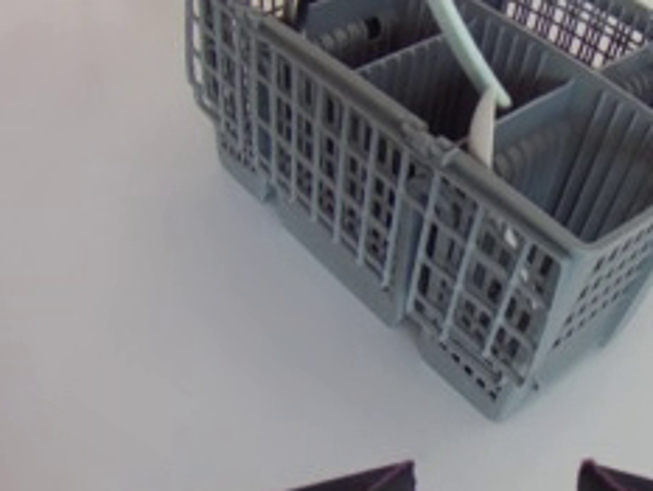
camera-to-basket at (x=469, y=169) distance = 17 cm
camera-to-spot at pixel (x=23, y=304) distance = 30 cm
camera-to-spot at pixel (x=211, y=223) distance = 32 cm
